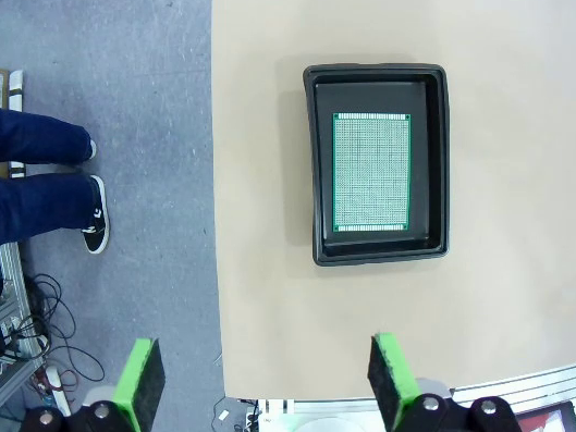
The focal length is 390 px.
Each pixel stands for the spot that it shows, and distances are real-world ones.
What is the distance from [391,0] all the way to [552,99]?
0.730ft

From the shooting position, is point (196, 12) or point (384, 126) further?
point (196, 12)

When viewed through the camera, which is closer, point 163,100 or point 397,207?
point 397,207

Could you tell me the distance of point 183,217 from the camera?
4.257ft

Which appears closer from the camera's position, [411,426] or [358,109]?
[411,426]

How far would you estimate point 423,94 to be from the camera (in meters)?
0.372

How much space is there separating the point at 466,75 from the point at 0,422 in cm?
241.5

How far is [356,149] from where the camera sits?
385 millimetres

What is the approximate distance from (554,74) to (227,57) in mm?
379

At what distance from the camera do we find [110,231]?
1308 millimetres

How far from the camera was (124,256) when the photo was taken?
1.327 m

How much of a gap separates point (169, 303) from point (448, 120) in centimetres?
123.9

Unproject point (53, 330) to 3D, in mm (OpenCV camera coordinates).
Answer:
(-985, 483, 1401)

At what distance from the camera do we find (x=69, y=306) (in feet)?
4.515

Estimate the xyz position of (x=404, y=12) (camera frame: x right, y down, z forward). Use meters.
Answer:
(0.123, -0.211, 0.358)

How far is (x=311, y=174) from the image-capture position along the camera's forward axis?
1.283 ft

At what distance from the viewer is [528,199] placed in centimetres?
40.0

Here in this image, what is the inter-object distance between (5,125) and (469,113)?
98.5 cm

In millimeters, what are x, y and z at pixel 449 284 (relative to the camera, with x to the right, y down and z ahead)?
(185, 77, 419)

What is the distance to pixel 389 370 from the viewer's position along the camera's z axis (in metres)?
0.112

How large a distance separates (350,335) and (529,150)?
0.981 ft

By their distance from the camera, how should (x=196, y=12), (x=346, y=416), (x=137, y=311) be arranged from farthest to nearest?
(x=137, y=311)
(x=196, y=12)
(x=346, y=416)

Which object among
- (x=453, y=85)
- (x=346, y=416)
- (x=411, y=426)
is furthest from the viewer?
(x=346, y=416)
